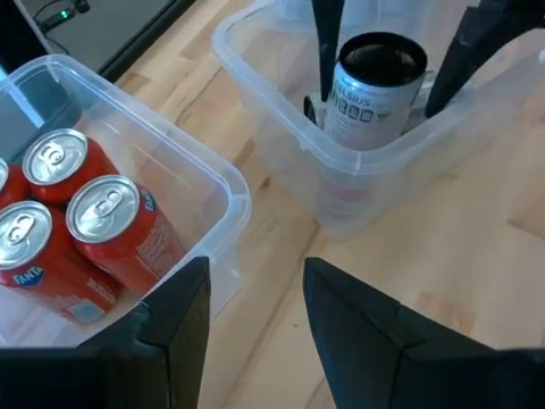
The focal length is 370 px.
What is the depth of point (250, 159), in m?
0.41
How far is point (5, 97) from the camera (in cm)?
31.9
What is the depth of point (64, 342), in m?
0.34
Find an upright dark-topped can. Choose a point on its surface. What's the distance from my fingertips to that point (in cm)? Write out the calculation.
Where the fingertips would meet: at (258, 272), depth ≈ 11.0 cm
Upright dark-topped can: at (375, 91), depth ≈ 23.4 cm
Ahead = object depth - fingertip depth = 23.4 - 11.0 = 12.4 cm
Right of the fingertips ≈ 8.6 cm
Down from the fingertips ≈ -9.4 cm
Straight-line distance = √(ahead² + right² + down²) = √(12.4² + 8.6² + (-9.4)²) = 17.8 cm
